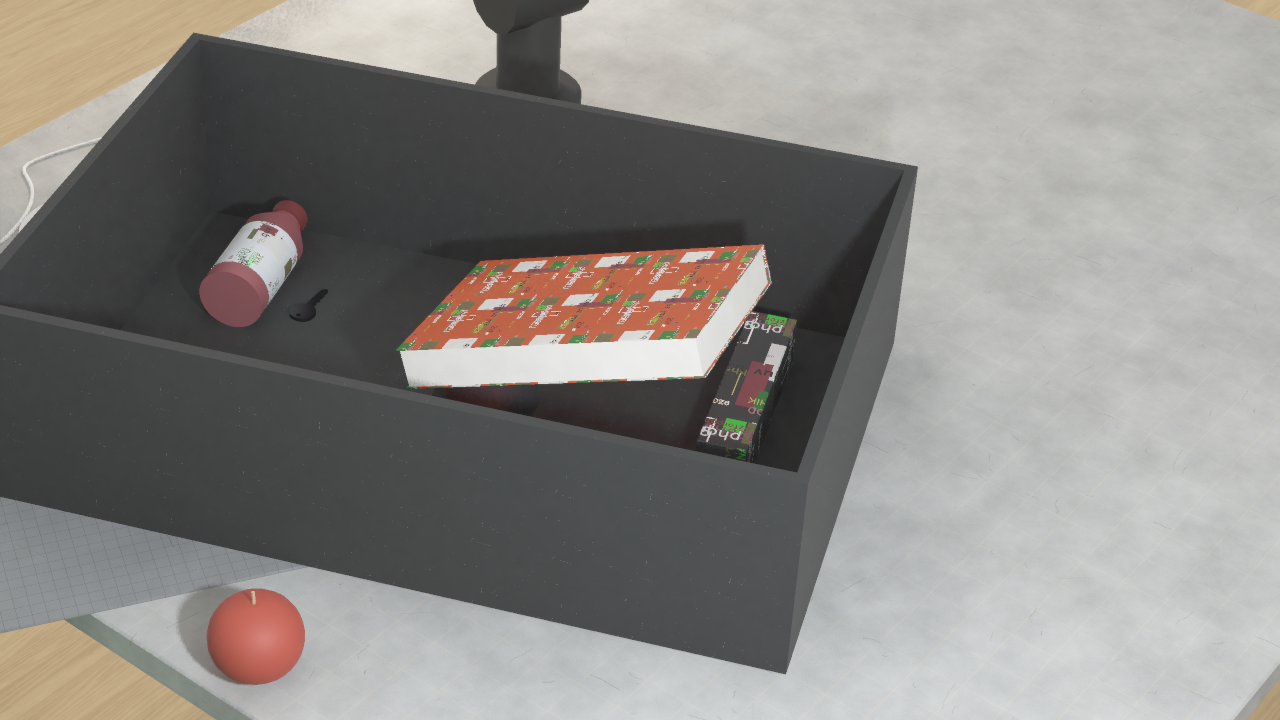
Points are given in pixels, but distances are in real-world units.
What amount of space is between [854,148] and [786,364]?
0.376m

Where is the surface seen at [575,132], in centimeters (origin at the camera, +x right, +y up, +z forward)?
(-5.1, 18.0, 193.5)

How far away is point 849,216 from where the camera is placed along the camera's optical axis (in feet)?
6.272

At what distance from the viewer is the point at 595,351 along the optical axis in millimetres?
1705

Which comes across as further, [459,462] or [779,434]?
[779,434]

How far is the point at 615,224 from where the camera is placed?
77.82 inches

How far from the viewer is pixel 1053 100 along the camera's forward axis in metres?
2.307

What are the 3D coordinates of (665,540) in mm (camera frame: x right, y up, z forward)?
(17, -120, 1630)

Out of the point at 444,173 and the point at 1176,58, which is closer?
the point at 444,173

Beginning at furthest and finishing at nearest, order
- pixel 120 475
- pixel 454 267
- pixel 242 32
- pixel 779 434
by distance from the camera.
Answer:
pixel 242 32 → pixel 454 267 → pixel 779 434 → pixel 120 475

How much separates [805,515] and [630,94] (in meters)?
0.780

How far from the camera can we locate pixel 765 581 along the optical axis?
162.7 cm

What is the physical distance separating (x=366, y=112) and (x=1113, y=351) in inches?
25.11

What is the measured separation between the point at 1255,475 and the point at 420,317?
66.9 cm

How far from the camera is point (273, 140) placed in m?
2.020

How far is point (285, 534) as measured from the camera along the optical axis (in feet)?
5.653

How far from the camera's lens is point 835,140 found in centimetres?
223.2
